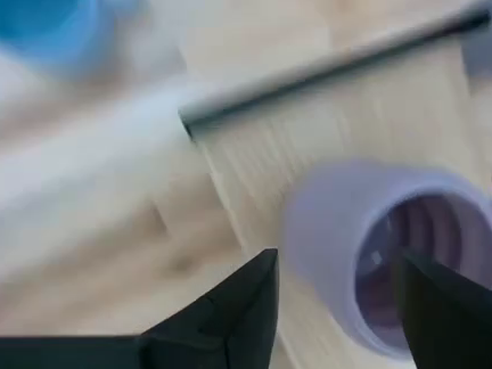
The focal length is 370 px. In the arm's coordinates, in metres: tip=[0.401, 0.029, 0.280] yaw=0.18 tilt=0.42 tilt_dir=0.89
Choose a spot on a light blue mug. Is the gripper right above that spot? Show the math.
Light blue mug: pixel (49, 25)
Going straight down, the gripper lands at: (250, 213)
Offset right in the picture ≈ -0.147 m
Offset up in the picture ≈ 0.153 m
Picture right, in the arm's axes = (cos(yaw), sin(yaw)) = (cos(0.18), sin(0.18)) = (0.984, 0.179)
Picture up, in the arm's axes = (-sin(yaw), cos(yaw)) = (-0.179, 0.984)
Move = offset right × picture right + offset up × picture up = -0.147 × (0.984, 0.179) + 0.153 × (-0.179, 0.984) = (-0.172, 0.124) m
New position = tip + move = (0.401, 0.029) + (-0.172, 0.124) = (0.229, 0.153) m
Distance to move = √((-0.172)² + 0.124²) = 0.212 m
Lined up (within 0.02 m)? 0.212 ≥ 0.02, so no
